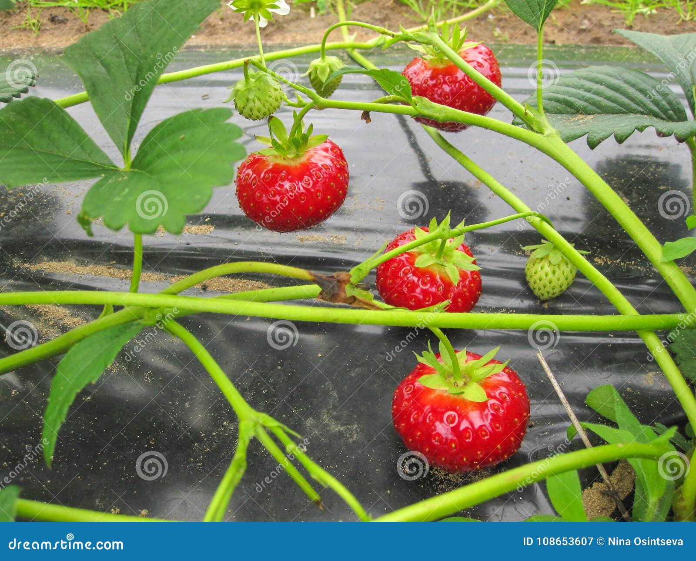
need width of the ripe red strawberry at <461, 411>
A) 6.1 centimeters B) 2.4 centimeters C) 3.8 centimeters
C) 3.8 centimeters

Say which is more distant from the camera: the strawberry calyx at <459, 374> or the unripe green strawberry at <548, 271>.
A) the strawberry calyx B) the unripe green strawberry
B) the unripe green strawberry

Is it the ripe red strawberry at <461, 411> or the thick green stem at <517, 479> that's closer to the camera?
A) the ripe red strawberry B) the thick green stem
B) the thick green stem

